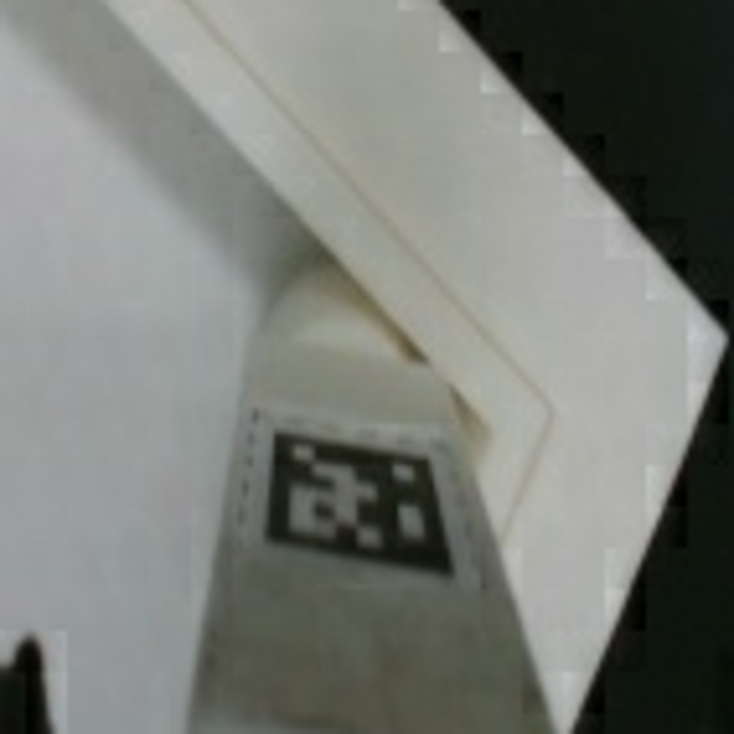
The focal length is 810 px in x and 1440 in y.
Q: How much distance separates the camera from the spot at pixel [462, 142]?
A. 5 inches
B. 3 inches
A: A
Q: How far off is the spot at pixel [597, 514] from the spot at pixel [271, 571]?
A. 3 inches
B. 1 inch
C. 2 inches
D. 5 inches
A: A
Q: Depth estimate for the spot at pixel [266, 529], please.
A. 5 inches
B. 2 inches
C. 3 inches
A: C
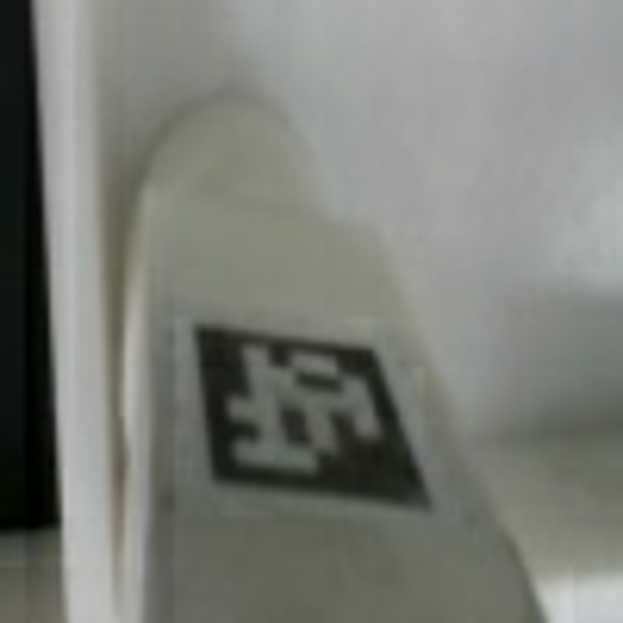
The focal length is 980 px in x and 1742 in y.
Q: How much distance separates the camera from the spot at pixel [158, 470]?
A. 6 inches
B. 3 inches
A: B
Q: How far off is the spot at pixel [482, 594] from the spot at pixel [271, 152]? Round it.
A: 3 inches
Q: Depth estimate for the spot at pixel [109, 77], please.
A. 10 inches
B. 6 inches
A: B
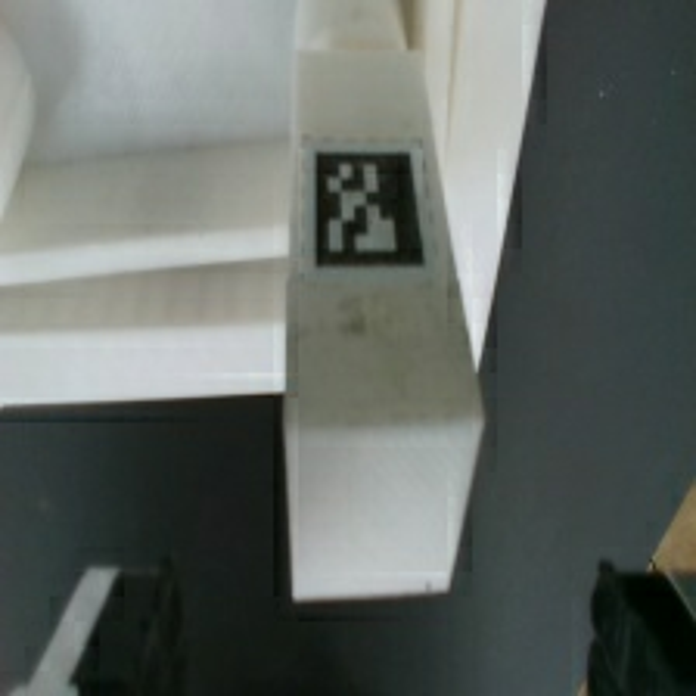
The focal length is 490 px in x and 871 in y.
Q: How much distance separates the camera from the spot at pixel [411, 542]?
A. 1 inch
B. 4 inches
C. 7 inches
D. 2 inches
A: B
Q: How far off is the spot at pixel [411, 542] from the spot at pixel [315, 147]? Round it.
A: 2 inches
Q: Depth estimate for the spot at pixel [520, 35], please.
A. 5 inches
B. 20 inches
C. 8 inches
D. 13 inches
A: A
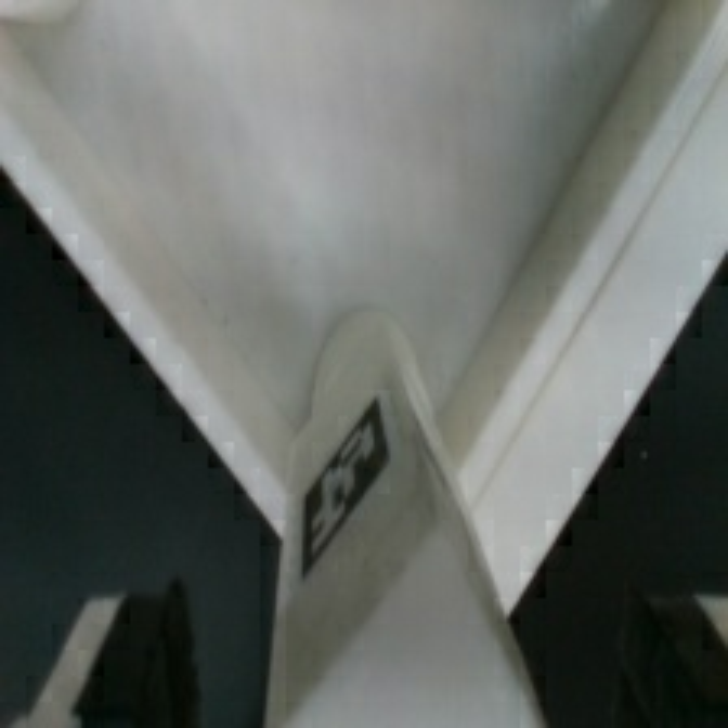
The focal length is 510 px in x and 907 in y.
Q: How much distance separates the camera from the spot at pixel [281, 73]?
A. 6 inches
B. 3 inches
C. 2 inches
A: A
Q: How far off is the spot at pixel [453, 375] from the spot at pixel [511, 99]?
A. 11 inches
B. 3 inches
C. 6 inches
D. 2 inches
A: D
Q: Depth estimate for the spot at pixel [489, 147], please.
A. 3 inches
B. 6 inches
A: B
